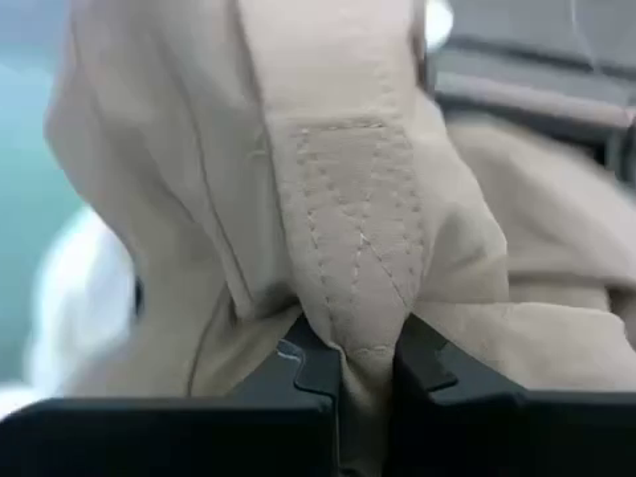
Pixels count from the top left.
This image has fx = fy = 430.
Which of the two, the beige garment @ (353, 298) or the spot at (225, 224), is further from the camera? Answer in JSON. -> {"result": "spot at (225, 224)"}
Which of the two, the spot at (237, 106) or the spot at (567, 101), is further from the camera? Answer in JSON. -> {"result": "spot at (567, 101)"}
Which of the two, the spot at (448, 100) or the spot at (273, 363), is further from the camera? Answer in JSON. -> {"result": "spot at (448, 100)"}
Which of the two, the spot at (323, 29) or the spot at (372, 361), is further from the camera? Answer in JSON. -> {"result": "spot at (323, 29)"}
